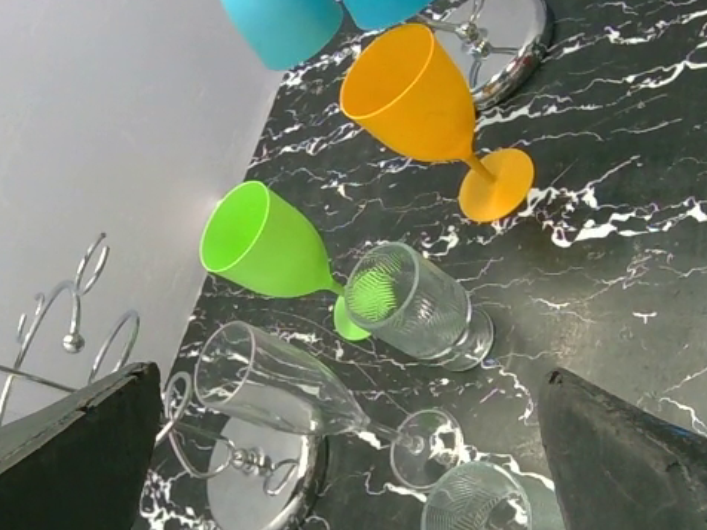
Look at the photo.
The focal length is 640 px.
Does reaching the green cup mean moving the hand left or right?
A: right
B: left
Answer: B
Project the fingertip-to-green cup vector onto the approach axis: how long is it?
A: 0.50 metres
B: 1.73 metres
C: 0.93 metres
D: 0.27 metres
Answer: D
